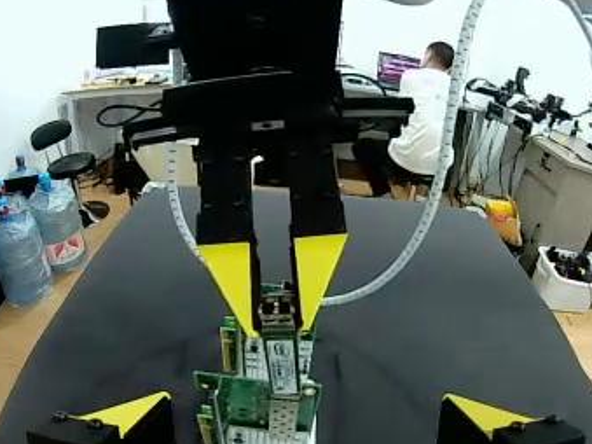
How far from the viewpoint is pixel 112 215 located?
2145mm

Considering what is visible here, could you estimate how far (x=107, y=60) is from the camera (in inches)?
95.60

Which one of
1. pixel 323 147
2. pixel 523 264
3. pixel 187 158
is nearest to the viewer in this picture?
pixel 323 147

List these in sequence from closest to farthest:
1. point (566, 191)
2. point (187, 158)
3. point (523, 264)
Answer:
point (187, 158) → point (566, 191) → point (523, 264)

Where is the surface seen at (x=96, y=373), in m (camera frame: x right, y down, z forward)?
(-0.207, 0.149, 0.315)

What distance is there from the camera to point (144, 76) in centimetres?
237.8

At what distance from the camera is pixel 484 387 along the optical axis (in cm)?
33.1

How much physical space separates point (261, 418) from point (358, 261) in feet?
1.191

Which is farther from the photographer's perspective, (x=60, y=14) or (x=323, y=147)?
(x=60, y=14)

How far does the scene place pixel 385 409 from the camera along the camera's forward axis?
308mm

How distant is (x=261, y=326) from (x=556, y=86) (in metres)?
3.497

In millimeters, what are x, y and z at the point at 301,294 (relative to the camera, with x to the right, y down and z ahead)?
(2, 31, 155)

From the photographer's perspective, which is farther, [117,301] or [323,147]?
[117,301]

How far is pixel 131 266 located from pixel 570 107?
137.68 inches

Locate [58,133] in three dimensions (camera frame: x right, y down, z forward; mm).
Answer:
(-1452, -584, 1881)

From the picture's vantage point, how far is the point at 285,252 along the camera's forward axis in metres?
0.532

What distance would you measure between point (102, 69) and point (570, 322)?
140.36 inches

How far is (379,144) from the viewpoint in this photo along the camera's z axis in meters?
2.261

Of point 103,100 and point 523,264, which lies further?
point 103,100

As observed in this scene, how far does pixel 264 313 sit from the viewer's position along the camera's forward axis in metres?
0.154

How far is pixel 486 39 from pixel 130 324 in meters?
3.196

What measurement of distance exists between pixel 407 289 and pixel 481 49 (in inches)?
114.51

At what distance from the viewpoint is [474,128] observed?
2377mm
